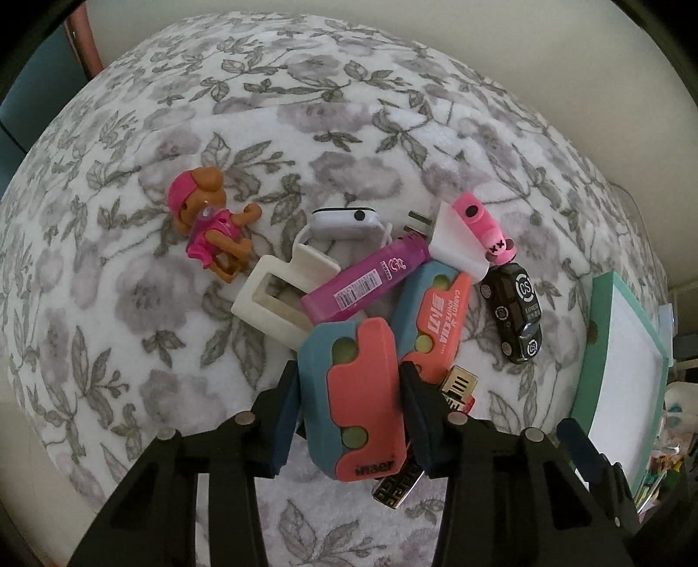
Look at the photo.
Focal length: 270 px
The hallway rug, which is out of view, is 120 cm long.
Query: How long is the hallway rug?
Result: The hallway rug is 120 cm long.
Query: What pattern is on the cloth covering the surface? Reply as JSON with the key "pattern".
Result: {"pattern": "grey flowers and leaves"}
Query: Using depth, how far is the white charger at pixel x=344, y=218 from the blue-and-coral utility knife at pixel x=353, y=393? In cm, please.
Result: 8.7 centimeters
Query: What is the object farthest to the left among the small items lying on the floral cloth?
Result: It is a small brown toy animal figure wearing pink.
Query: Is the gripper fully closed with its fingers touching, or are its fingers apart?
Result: The gripper is partly open, with its fingers apart on either side of an object.
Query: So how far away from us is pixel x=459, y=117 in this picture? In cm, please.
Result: 20.9 centimeters
